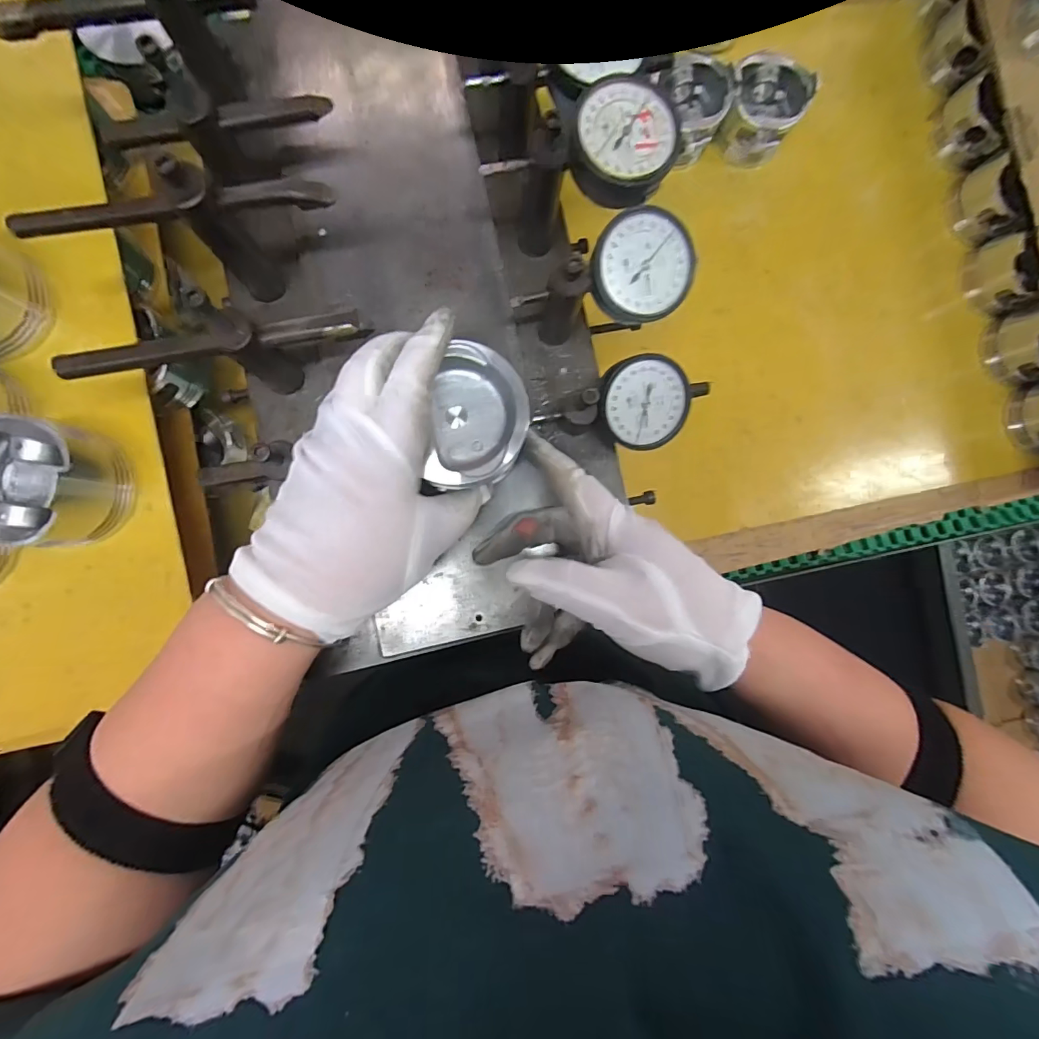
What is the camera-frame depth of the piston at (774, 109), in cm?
43.7
